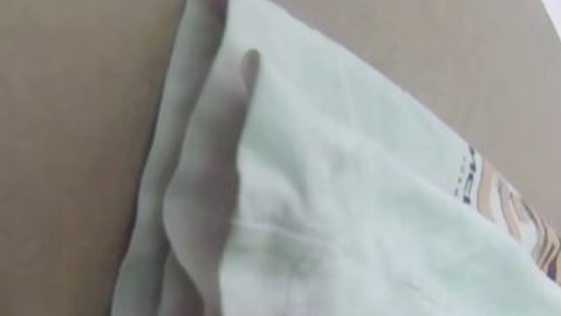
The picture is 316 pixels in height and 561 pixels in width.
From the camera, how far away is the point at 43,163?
0.12 metres

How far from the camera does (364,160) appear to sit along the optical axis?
0.538 ft

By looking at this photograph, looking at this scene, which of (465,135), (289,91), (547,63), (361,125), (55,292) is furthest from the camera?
(547,63)

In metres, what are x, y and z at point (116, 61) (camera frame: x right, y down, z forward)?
(-0.045, -0.028, 0.130)

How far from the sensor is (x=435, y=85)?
246 mm

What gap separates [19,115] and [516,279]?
250 millimetres

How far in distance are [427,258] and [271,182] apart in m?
0.10

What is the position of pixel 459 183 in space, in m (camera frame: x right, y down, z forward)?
(0.092, 0.011, 0.236)

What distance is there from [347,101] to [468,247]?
0.10 meters

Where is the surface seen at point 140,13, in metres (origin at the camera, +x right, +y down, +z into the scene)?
(-0.039, -0.043, 0.135)

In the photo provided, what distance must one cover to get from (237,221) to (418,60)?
0.515 feet

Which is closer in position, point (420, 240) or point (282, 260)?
point (282, 260)

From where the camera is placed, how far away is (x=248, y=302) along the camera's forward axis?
0.12 metres

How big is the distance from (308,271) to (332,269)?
12 mm

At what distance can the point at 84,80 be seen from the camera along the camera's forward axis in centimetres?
12.3

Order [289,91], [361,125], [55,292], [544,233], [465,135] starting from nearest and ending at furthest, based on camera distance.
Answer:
[55,292]
[289,91]
[361,125]
[465,135]
[544,233]

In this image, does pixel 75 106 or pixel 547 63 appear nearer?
pixel 75 106

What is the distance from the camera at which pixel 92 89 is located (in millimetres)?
125

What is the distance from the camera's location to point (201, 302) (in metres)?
0.12

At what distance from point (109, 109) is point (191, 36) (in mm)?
35

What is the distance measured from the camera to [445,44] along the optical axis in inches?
10.08

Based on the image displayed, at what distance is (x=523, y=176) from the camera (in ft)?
1.15

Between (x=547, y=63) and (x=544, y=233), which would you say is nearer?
(x=544, y=233)
